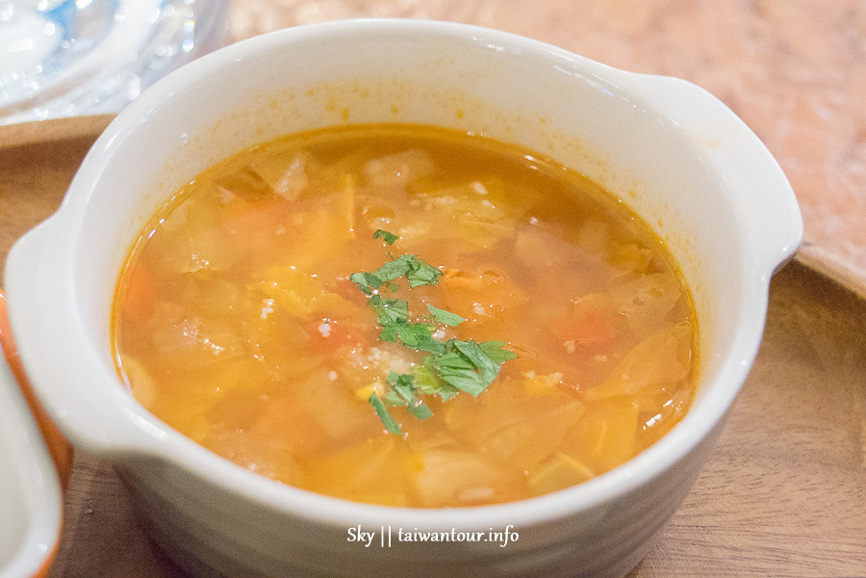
Prompt: Ranking the bowl rim seen at x=353, y=510 and the cilantro leaf seen at x=477, y=359 by distance from the camera, which comes out farther?
Response: cilantro leaf

Prompt: What is the depth value of the green parsley garnish seen at x=440, y=356, in inches? Leave out the unit.
Response: 9.5

Prompt: Who's farther from the camera here, the surface at x=522, y=170 or the surface at x=445, y=428?
Response: surface at x=522, y=170

Prompt: I'd like the distance from the camera to the bowl handle seen at x=732, y=163. I need it in inches. Leave out the unit.
Response: 9.4

Prompt: Depth to the surface at x=663, y=254, please. I need it in inches. Leave out the unit.
Response: 10.6

Prompt: The surface at x=654, y=167 — depth, in inches? Leave out the unit.
Response: 10.4

